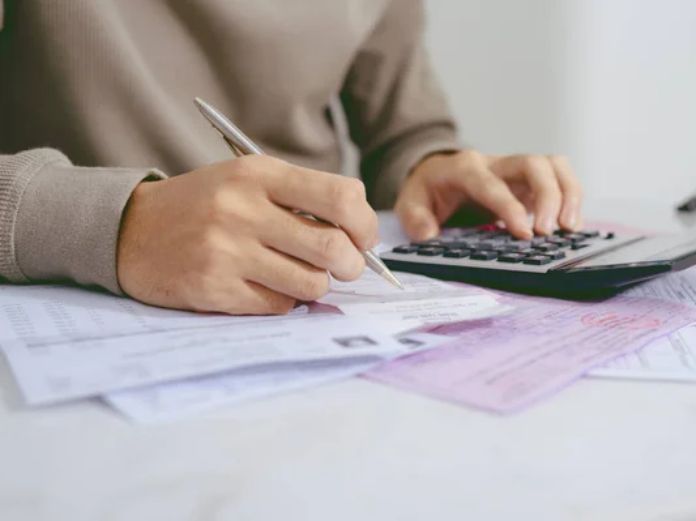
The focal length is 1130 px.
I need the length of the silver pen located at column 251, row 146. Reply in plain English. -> Along its longest axis, the silver pen located at column 251, row 146 measures 0.131 m.
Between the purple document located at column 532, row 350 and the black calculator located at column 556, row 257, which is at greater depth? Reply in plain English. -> Given the purple document located at column 532, row 350 and the black calculator located at column 556, row 257, the farther one from the lens is the black calculator.
